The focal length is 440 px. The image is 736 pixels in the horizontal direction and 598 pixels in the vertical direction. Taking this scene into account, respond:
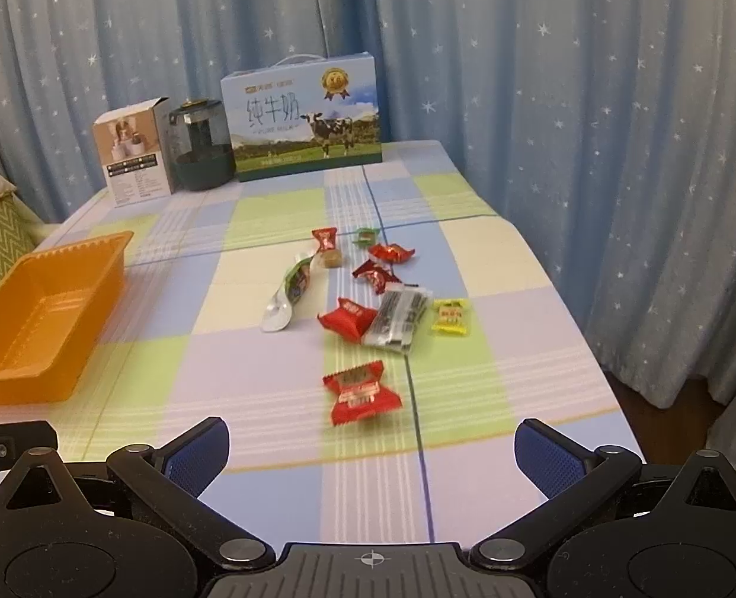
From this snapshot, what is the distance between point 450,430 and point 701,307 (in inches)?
40.15

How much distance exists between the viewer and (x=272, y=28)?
3.002 ft

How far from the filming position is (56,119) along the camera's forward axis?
3.688 feet

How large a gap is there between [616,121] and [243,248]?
2.829 ft

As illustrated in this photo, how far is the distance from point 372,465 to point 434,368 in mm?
110

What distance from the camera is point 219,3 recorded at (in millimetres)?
844

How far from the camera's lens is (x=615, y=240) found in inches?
41.57

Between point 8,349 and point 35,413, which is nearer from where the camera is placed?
point 35,413

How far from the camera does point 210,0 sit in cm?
83.7

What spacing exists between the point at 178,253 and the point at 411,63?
63.1 cm

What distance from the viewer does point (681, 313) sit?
99.0 cm

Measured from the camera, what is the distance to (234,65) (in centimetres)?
95.5

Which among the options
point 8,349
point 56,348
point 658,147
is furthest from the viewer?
point 658,147

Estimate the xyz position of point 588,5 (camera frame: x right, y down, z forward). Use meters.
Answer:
(0.455, -0.617, 0.690)

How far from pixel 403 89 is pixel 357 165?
0.797 ft

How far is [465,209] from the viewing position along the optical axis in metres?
0.621

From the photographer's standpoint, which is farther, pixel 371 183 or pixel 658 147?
pixel 658 147

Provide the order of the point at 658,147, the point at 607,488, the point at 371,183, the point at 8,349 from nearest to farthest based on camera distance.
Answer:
the point at 607,488, the point at 8,349, the point at 371,183, the point at 658,147

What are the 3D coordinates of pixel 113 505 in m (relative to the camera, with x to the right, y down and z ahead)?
(-0.053, 0.042, 0.074)

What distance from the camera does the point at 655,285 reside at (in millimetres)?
1037

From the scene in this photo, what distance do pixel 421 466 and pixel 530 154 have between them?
83.8 cm

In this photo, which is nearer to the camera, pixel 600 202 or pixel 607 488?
pixel 607 488

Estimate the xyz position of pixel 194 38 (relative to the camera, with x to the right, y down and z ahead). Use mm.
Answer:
(-434, -659, 915)
